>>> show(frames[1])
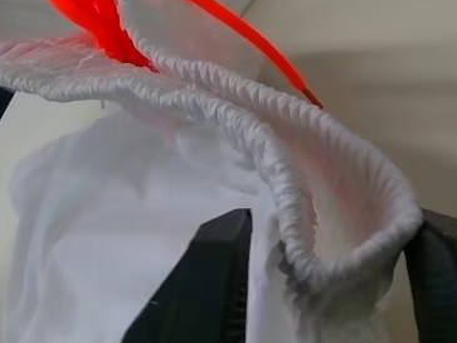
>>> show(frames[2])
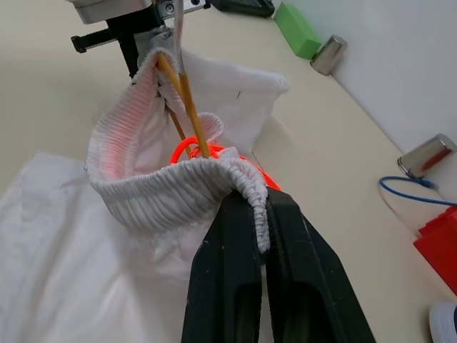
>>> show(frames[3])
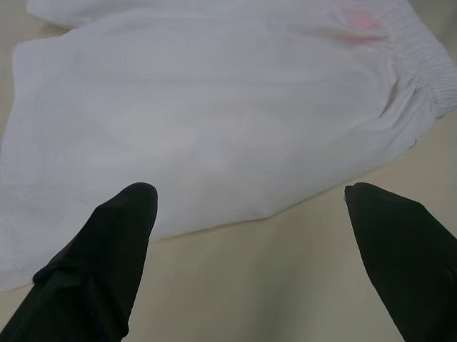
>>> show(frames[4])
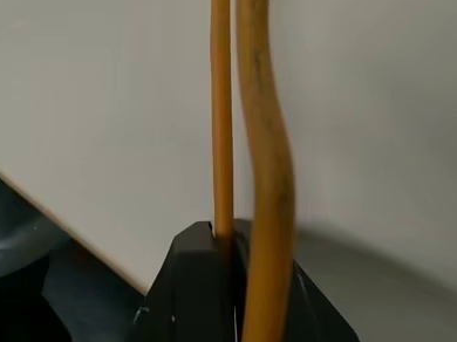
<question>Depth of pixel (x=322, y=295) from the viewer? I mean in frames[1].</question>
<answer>7.9 cm</answer>
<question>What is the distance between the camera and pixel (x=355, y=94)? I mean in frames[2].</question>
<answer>69.3 cm</answer>
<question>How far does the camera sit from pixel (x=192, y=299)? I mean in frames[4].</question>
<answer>6.6 cm</answer>
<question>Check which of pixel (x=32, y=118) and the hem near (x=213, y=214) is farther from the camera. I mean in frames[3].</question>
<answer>pixel (x=32, y=118)</answer>
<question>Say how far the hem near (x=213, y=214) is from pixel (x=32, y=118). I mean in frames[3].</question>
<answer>19.8 cm</answer>
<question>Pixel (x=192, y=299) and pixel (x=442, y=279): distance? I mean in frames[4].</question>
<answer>5.2 cm</answer>
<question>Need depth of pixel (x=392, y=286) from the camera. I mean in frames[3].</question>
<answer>7.3 cm</answer>
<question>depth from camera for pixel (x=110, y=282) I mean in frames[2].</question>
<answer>21.5 cm</answer>
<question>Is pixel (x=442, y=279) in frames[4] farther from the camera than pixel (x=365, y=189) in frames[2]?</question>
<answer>no</answer>
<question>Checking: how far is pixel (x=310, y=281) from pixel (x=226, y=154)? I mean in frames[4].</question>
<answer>3.2 cm</answer>
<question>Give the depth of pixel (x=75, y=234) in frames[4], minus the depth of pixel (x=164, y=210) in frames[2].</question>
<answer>2.3 cm</answer>
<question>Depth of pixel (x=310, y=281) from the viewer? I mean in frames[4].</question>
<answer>7.5 cm</answer>
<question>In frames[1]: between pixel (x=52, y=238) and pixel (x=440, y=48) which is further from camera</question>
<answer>pixel (x=52, y=238)</answer>
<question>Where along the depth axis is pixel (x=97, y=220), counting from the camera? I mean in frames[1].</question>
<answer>26.6 cm</answer>
